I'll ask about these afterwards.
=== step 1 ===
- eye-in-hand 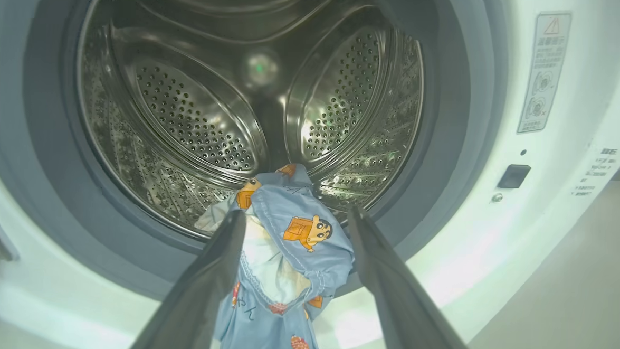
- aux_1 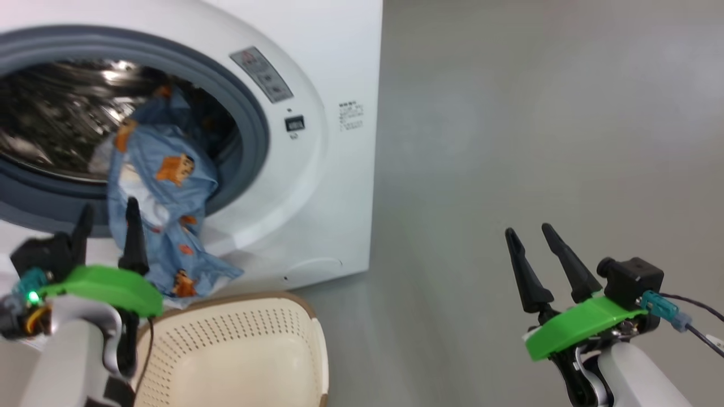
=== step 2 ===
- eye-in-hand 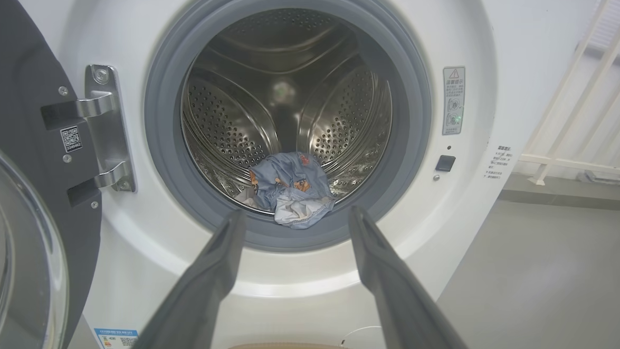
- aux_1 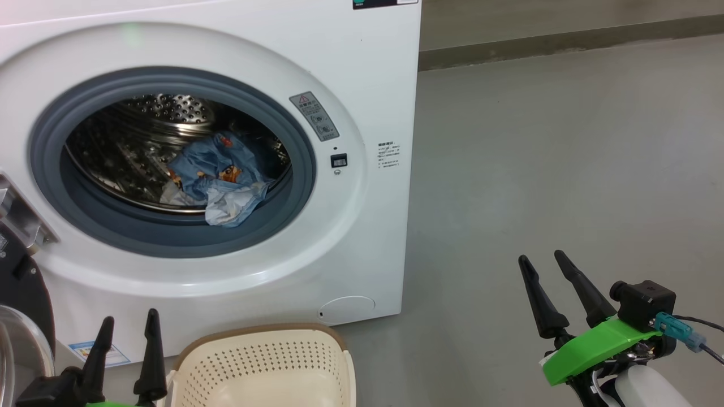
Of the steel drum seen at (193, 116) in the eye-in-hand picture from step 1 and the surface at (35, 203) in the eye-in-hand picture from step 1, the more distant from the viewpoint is the steel drum seen at (193, 116) in the eye-in-hand picture from step 1.
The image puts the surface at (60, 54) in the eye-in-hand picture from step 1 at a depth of 15.0 cm.
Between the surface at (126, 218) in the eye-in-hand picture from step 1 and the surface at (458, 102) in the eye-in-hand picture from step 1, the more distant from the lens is the surface at (126, 218) in the eye-in-hand picture from step 1.
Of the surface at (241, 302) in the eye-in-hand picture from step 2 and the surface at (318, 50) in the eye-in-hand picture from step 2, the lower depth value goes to the surface at (241, 302) in the eye-in-hand picture from step 2.
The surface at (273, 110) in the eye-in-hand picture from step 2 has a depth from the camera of 63.5 cm.
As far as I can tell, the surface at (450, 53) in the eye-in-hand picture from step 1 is 16.7 cm from the camera.
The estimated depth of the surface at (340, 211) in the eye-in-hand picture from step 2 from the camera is 41.8 cm.
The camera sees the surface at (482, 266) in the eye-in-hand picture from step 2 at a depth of 88.9 cm.
